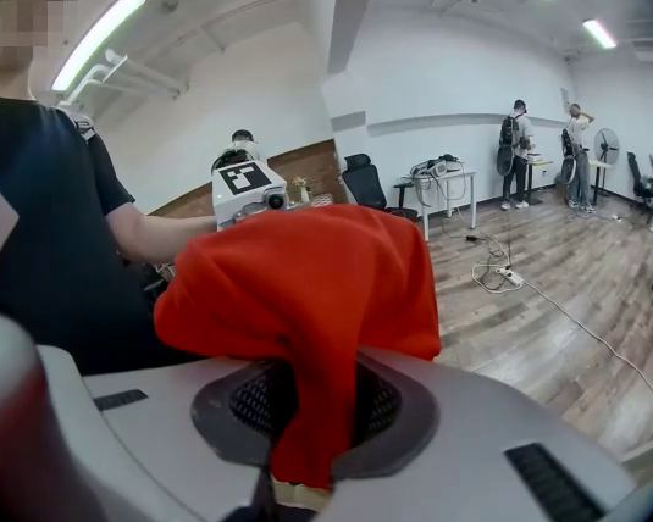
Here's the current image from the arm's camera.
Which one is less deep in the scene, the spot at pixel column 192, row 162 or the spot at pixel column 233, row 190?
spot at pixel column 233, row 190

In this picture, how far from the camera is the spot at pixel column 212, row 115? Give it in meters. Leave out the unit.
1.70

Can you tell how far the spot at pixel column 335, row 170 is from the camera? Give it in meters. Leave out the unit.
2.29

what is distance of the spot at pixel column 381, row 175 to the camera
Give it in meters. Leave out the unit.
2.15

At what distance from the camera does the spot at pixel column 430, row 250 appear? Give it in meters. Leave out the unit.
1.94

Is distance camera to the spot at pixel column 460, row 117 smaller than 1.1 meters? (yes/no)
no

